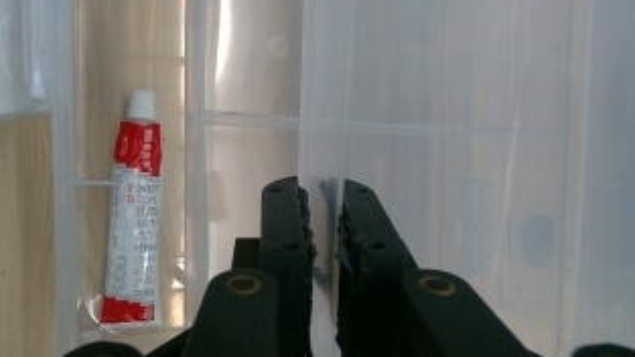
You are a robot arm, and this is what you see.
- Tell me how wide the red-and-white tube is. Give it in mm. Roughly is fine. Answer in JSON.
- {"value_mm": 27}
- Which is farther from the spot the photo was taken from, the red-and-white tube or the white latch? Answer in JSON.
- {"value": "red-and-white tube"}
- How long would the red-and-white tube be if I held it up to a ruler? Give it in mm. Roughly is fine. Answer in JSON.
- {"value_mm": 130}
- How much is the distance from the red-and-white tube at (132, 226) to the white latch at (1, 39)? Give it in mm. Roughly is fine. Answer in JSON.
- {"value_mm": 109}
